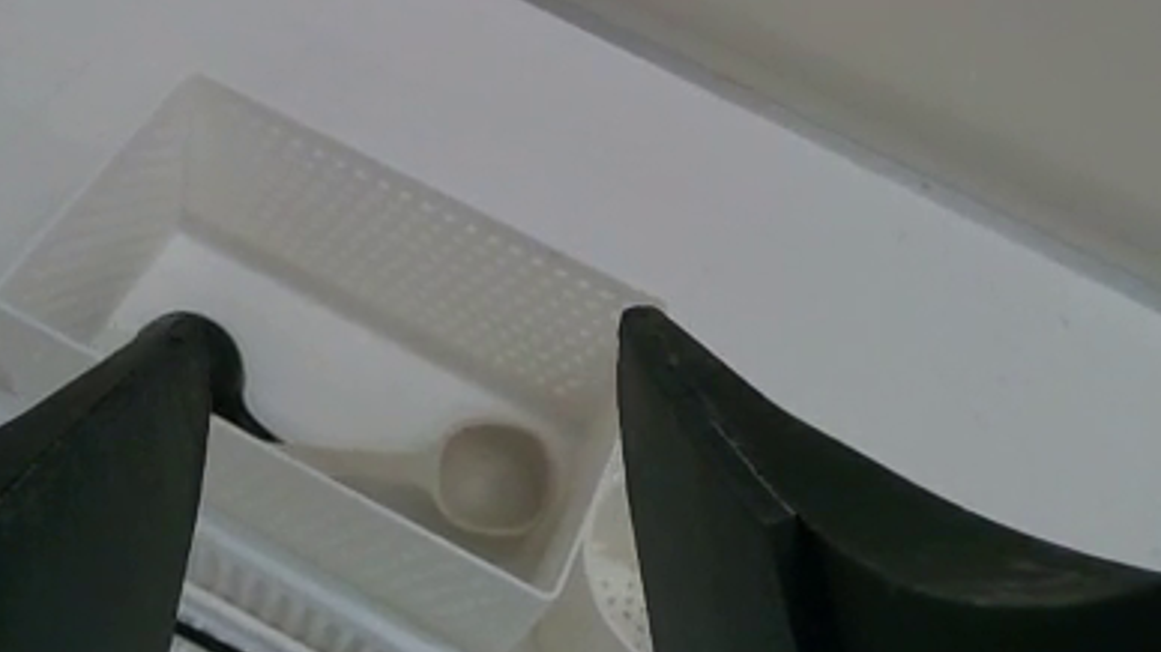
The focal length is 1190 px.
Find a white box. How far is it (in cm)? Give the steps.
Location: (366, 225)
Edge pixels: (237, 521), (409, 179)
Apparent span = √((409 − 237)² + (521 − 179)²) = 383 px
Physical span ≈ 13.4 cm
Depth = focal length × physical span ÷ apparent span = 1190 × 13.4 ÷ 383 = 41.6 cm
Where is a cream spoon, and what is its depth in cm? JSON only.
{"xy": [480, 474], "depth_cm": 44.9}
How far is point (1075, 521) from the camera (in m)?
0.514
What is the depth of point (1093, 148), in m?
0.585
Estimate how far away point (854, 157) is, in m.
0.627
